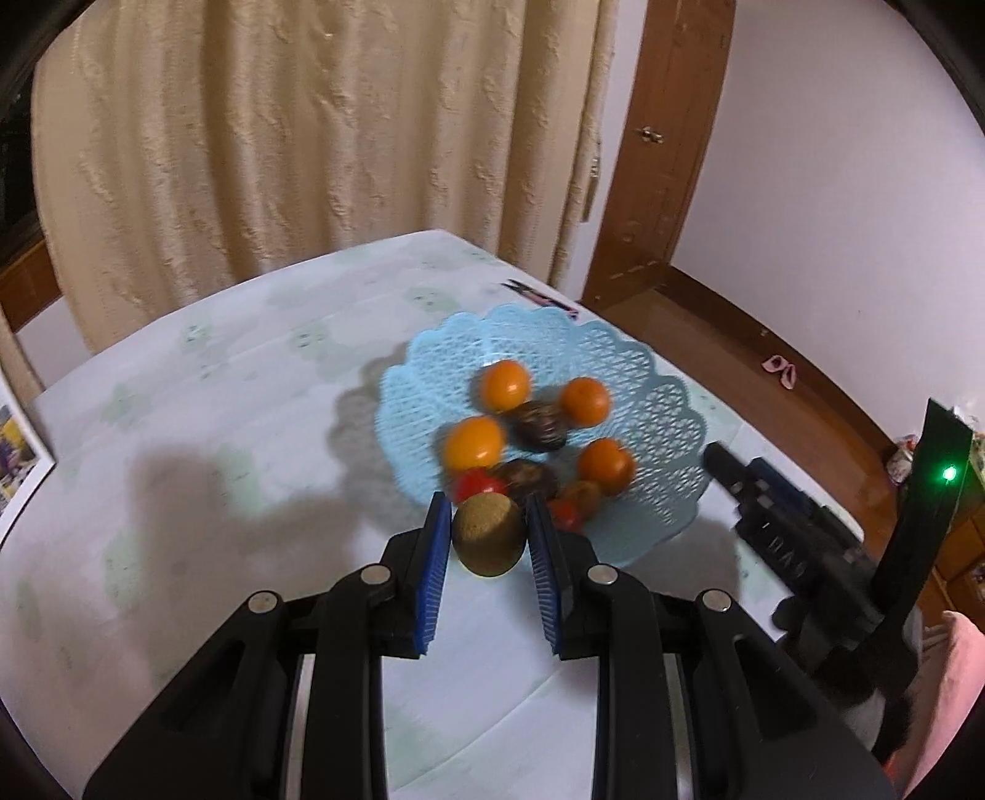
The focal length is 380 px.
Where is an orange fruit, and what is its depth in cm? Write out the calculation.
Pixel: (607, 462)
Opposite edges: (595, 483), (620, 444)
Apparent size = √((620 − 595)² + (483 − 444)²) = 46 px
Real size ≈ 3.0 cm
Distance = focal length × real size ÷ apparent size = 380 × 3.0 ÷ 46 = 24.8 cm
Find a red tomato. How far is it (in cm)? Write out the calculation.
Pixel: (473, 482)
Opposite edges: (452, 489), (499, 479)
Apparent size = √((499 − 452)² + (489 − 479)²) = 48 px
Real size ≈ 2.6 cm
Distance = focal length × real size ÷ apparent size = 380 × 2.6 ÷ 48 = 20.6 cm
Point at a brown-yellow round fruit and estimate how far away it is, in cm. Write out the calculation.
Pixel: (477, 442)
Opposite edges: (443, 450), (504, 437)
Apparent size = √((504 − 443)² + (450 − 437)²) = 62 px
Real size ≈ 3.8 cm
Distance = focal length × real size ÷ apparent size = 380 × 3.8 ÷ 62 = 23.3 cm
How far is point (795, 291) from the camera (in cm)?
156.4
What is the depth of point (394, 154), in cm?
62.3
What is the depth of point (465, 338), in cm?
28.7
